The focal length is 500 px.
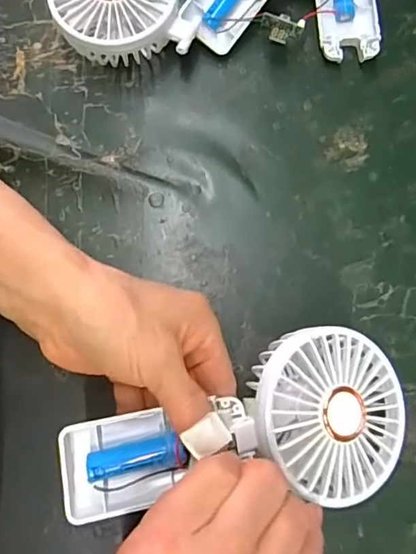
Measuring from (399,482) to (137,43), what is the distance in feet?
1.066

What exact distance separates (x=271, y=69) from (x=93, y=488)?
0.958ft

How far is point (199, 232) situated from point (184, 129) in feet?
0.245

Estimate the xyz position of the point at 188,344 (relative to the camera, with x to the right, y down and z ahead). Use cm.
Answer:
(-1.0, 3.3, 26.1)

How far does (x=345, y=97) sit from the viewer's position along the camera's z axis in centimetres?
34.9

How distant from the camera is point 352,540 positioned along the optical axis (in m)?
0.318

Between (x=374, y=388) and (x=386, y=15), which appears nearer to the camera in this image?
(x=374, y=388)

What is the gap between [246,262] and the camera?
0.332 metres

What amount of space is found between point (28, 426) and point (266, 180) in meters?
0.218

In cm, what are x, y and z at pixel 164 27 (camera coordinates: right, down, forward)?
(-3.0, -17.1, 32.0)

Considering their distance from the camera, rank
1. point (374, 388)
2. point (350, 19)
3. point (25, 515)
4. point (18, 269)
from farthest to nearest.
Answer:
point (350, 19) > point (25, 515) > point (374, 388) > point (18, 269)

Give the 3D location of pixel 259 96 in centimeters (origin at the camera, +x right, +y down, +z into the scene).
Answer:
(3.8, -13.3, 34.8)

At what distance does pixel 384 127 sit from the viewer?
1.136 feet

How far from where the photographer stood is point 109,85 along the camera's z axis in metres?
0.348

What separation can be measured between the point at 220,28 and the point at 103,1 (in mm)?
84

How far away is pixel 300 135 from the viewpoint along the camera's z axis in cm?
34.5

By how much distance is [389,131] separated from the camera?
346 mm

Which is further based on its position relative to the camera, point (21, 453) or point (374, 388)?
point (21, 453)

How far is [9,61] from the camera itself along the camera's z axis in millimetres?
353

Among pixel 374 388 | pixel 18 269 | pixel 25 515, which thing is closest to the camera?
pixel 18 269

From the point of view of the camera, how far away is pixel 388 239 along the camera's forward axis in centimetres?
33.6

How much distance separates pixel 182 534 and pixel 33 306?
117mm

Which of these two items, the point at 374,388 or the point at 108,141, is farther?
the point at 108,141
